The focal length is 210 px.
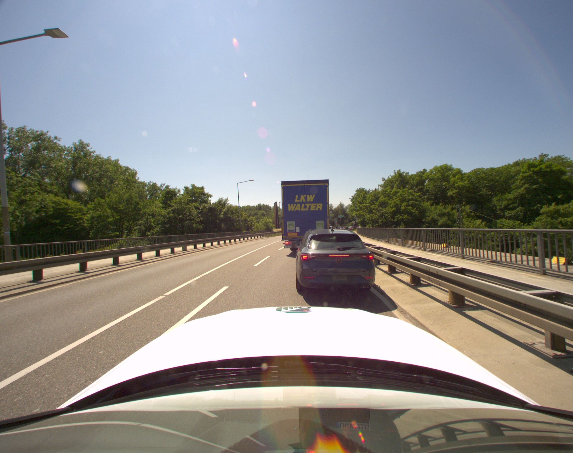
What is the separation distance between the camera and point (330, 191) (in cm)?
1147

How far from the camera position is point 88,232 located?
3687 centimetres

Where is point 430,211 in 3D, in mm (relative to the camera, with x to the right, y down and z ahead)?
(30870, -2983, 47387)

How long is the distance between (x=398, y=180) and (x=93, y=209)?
68349 millimetres

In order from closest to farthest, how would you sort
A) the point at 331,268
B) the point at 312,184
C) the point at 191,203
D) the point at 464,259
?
the point at 331,268, the point at 464,259, the point at 312,184, the point at 191,203

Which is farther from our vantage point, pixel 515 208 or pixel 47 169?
pixel 515 208

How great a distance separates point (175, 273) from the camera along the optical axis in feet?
24.1

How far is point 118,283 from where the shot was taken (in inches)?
240

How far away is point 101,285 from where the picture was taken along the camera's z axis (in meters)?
5.96

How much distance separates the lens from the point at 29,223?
3081 cm

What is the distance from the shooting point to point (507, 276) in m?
4.75

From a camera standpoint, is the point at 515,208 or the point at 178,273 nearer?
the point at 178,273

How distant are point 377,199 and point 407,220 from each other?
10.2 m

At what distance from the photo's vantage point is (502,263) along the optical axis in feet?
19.4

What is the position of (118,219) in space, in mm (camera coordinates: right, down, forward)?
(-29219, -993, 36473)

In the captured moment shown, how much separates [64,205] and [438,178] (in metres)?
79.1

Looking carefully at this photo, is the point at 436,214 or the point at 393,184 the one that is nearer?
the point at 436,214

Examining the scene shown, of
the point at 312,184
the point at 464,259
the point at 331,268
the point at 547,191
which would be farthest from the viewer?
the point at 547,191

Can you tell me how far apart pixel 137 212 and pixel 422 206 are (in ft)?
192

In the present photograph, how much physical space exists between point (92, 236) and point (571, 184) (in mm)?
93860

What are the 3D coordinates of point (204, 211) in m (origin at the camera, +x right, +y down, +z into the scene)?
(-12.98, -2.09, 32.26)

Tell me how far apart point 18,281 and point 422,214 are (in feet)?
179

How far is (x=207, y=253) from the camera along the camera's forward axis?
1333 cm
